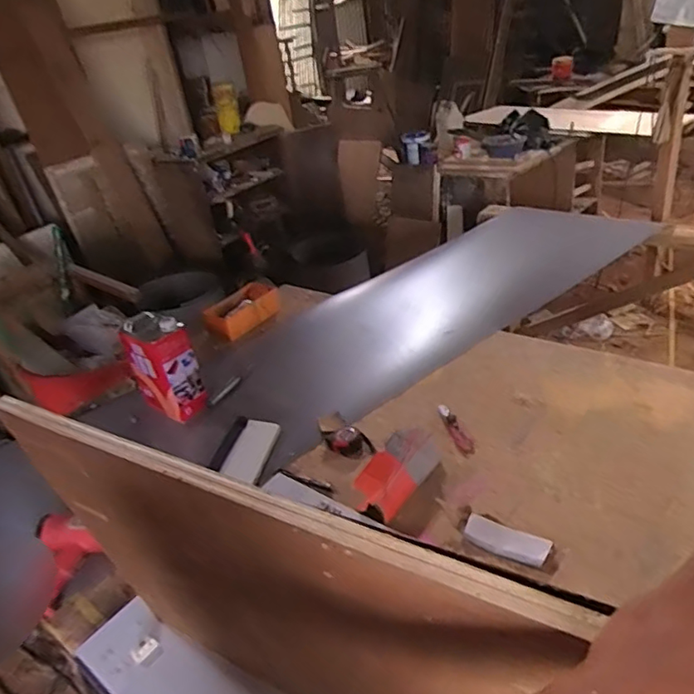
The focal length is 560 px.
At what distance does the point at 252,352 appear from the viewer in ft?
6.025

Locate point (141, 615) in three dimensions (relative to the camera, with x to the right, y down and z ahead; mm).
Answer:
(-346, 452, 950)

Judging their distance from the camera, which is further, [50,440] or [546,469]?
[546,469]

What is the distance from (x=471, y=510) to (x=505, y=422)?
0.990ft

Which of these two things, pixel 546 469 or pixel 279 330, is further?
pixel 279 330

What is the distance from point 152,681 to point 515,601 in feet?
2.563

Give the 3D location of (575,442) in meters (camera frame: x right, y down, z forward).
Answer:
(0.471, 0.197, 1.162)

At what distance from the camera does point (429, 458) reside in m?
1.165

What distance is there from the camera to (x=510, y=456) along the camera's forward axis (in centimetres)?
118.3

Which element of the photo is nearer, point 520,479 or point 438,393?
point 520,479

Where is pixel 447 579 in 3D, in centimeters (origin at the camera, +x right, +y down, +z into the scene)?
(6.4, 14.8, 36.1)

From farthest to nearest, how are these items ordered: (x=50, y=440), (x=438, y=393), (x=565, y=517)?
(x=438, y=393)
(x=565, y=517)
(x=50, y=440)

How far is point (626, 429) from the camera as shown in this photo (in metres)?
1.160

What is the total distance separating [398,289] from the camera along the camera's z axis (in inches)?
79.94

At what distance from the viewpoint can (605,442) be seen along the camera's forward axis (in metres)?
1.143

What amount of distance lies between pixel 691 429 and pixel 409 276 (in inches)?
46.37

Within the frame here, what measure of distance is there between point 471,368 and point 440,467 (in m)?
0.399

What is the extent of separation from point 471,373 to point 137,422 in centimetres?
92.2

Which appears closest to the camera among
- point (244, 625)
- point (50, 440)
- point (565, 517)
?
point (50, 440)

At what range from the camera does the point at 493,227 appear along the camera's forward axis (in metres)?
2.458

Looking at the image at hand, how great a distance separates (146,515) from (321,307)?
135.9cm

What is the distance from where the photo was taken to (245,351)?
1.826 meters

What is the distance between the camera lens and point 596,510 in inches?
40.36
